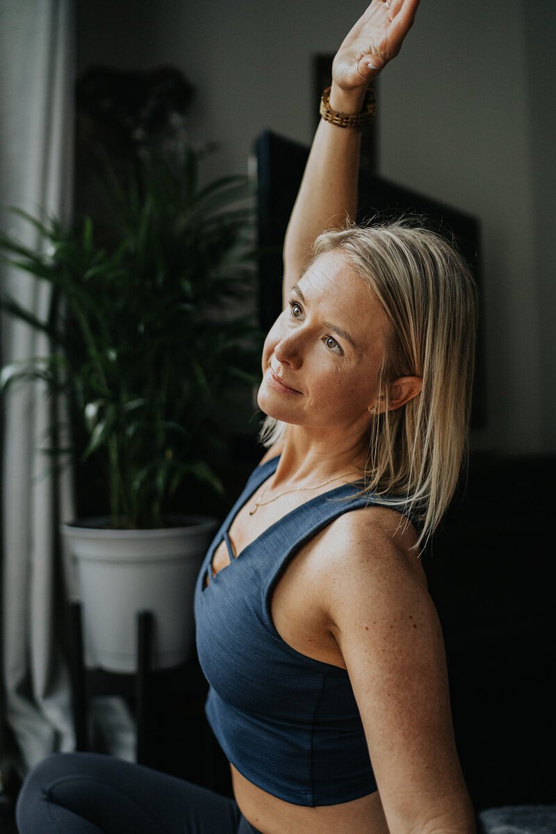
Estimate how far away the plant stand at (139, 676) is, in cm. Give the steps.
Endpoints: (146, 610), (138, 763)
True span ~ 36.5 cm
Span in the image = sqrt((146 - 138)**2 + (763 - 610)**2) = 153 px
Focal length ~ 610 px
Depth = focal length * true span / span in the image = 610 * 36.5 / 153 = 145.5 cm
